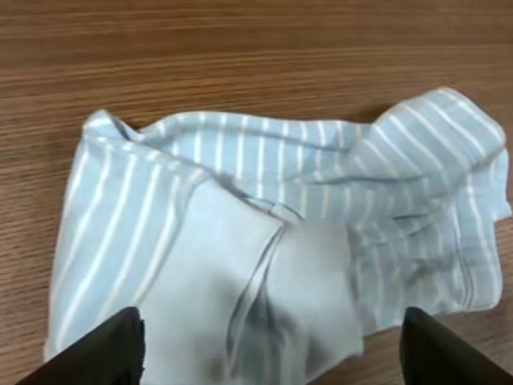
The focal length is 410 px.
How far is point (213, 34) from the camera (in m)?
0.203
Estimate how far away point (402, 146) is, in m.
0.190
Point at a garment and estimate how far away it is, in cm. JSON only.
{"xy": [254, 225], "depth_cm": 15.5}
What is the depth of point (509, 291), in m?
0.230
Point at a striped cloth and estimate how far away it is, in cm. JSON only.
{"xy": [399, 178], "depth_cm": 19.2}
